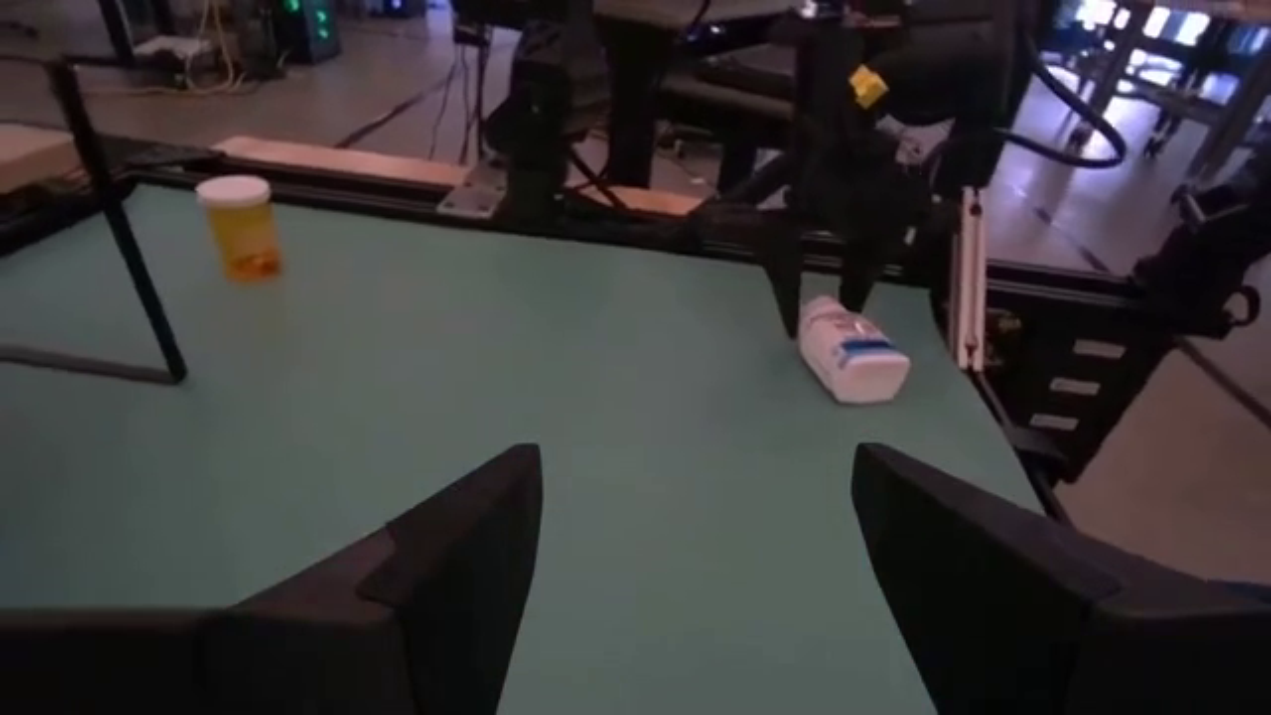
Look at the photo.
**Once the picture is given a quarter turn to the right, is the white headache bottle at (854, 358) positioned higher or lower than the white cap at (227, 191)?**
lower

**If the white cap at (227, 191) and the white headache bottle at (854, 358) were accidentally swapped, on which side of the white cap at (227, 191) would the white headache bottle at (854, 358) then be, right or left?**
left

